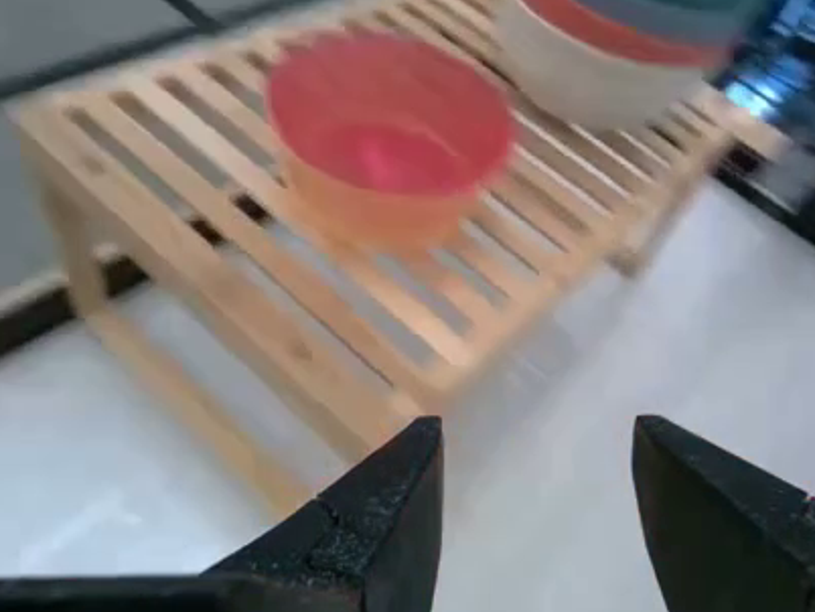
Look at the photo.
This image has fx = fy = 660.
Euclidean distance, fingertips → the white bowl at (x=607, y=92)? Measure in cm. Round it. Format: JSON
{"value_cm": 32}
